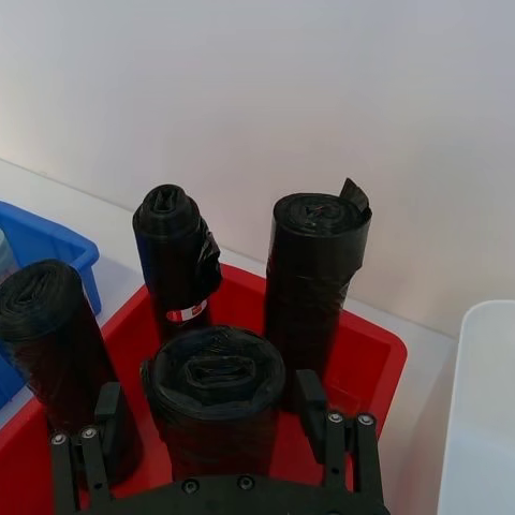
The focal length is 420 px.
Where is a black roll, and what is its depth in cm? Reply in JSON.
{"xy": [215, 381], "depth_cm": 14.7}
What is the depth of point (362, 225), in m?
0.200
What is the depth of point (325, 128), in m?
0.302
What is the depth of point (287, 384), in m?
0.281
